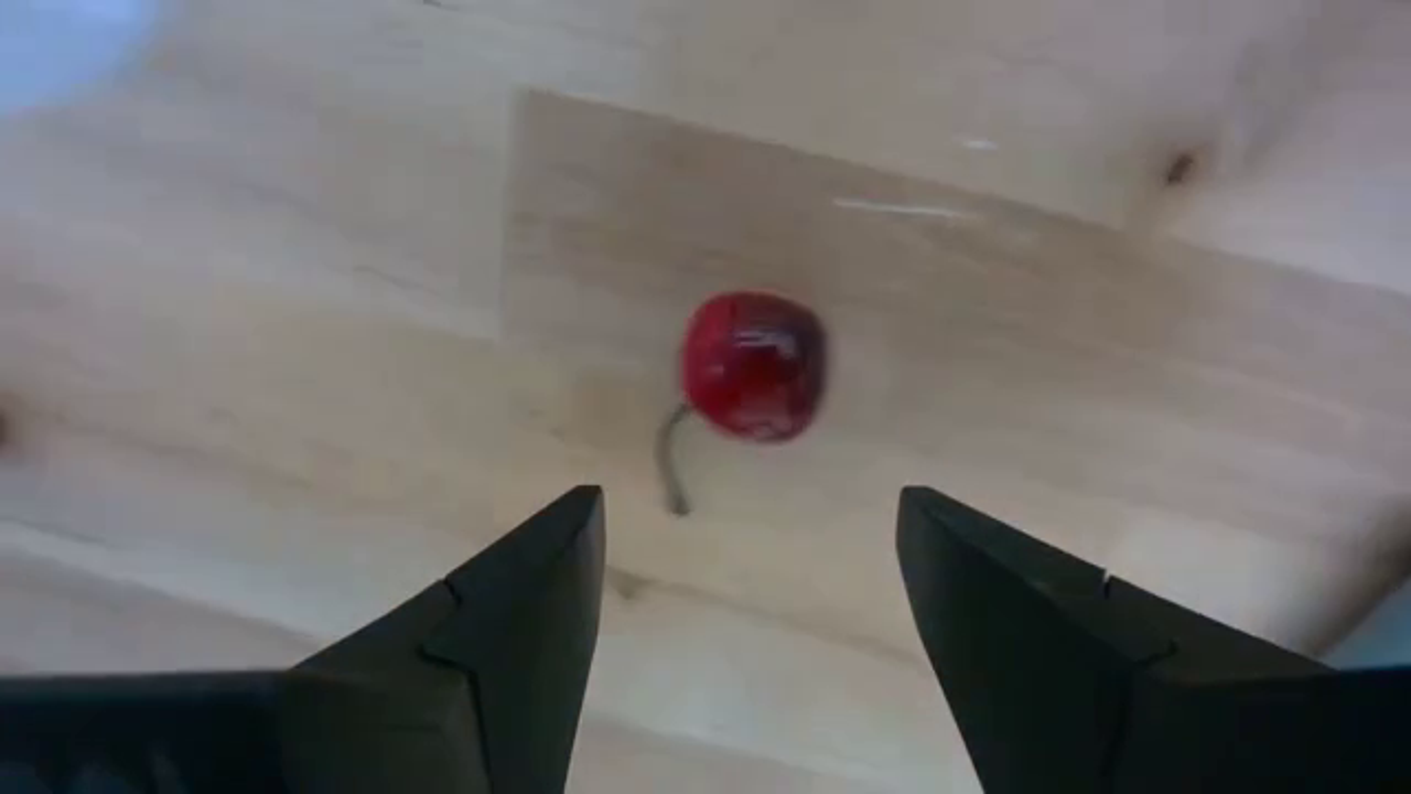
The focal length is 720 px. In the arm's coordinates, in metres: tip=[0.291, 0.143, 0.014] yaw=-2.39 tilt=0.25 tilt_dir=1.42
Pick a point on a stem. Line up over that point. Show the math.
Stem: at (666, 459)
Going straight down, the gripper lands at: (785, 450)
Error right in the image ≈ -0.021 m
Error up in the image ≈ -0.005 m
Image right, in the arm's axes = (cos(yaw), sin(yaw)) = (cos(-2.39), sin(-2.39)) = (-0.731, -0.683)
Image up, in the arm's axes = (-sin(yaw), cos(yaw)) = (0.683, -0.731)
Move = error right * image right + error up * image up = -0.021 * (-0.731, -0.683) + (-0.005) * (0.683, -0.731) = (0.012, 0.018) m
Goal = tip + move = (0.291, 0.143) + (0.012, 0.018) = (0.303, 0.161) m
Distance to move = sqrt(0.012^2 + 0.018^2) = 0.022 m
Already lined up (within 0.02 m)? 0.022 >= 0.02, so no
